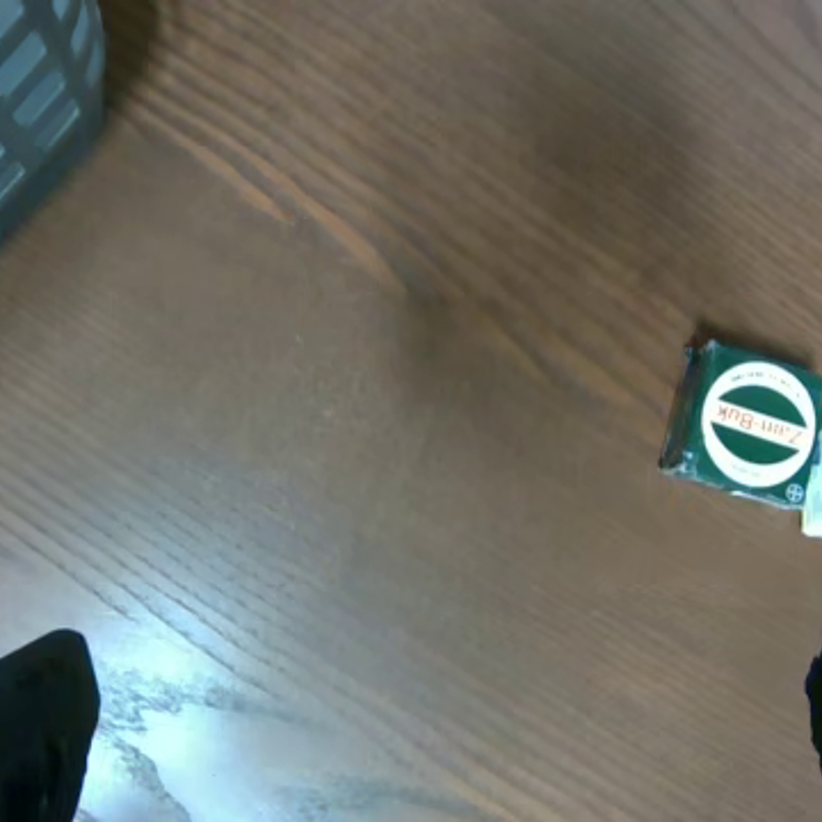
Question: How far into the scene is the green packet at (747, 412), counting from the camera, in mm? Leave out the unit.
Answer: 330

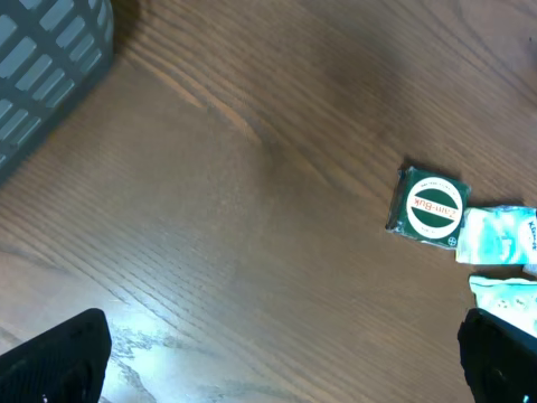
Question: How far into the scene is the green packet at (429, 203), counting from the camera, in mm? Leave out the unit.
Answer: 330

